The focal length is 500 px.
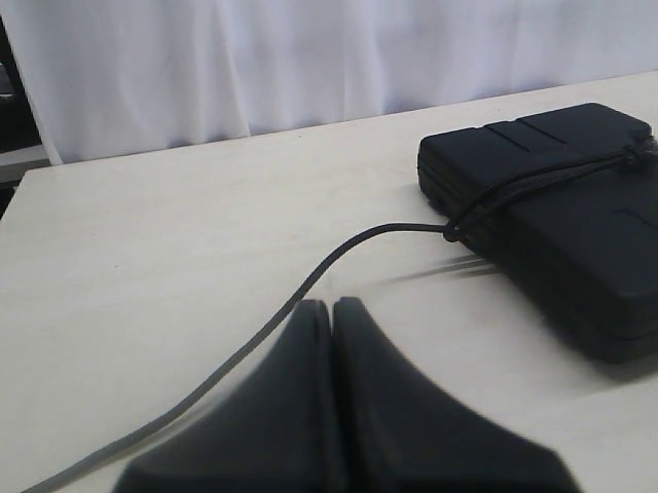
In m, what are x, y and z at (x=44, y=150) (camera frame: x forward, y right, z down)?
(0.667, -0.368, -0.096)

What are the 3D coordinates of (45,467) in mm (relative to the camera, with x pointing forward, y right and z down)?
(300, -165, 143)

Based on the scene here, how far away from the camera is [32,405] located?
33.9 cm

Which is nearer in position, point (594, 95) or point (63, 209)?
point (63, 209)

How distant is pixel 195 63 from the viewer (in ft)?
2.006

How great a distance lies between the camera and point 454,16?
2.209 feet

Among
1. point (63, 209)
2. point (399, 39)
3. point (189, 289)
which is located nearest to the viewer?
point (189, 289)

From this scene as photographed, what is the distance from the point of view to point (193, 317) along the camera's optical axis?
0.398m

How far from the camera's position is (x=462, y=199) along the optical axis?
0.448 metres

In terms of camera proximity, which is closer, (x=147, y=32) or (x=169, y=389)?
(x=169, y=389)

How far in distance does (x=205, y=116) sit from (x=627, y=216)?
491 mm

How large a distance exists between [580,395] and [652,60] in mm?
668

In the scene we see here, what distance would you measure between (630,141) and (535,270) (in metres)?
0.196

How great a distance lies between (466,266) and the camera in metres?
0.425

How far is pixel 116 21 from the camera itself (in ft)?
1.853

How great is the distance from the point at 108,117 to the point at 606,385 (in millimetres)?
587

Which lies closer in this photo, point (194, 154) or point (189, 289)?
point (189, 289)

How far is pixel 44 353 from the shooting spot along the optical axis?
1.240 feet

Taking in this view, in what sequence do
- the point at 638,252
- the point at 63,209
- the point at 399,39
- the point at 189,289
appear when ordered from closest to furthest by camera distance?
the point at 638,252, the point at 189,289, the point at 63,209, the point at 399,39

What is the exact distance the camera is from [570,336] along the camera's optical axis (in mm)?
354

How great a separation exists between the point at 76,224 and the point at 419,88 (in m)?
0.475

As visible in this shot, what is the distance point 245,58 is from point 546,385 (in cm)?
50.0

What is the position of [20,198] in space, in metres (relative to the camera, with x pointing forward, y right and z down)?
(0.590, -0.354, -0.029)
